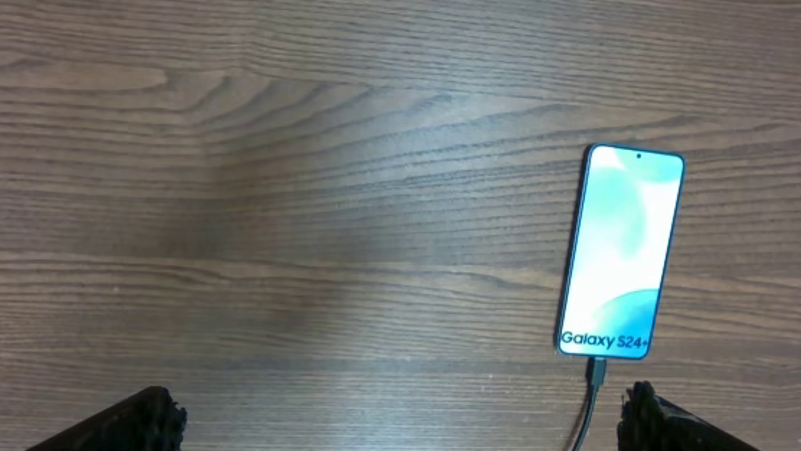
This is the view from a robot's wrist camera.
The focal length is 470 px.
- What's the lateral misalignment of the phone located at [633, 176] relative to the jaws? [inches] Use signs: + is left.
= -6.5
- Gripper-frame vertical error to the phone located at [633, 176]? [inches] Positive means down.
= 1.1
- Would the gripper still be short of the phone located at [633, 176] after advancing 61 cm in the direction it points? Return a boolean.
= False
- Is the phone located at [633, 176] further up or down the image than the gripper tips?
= Up
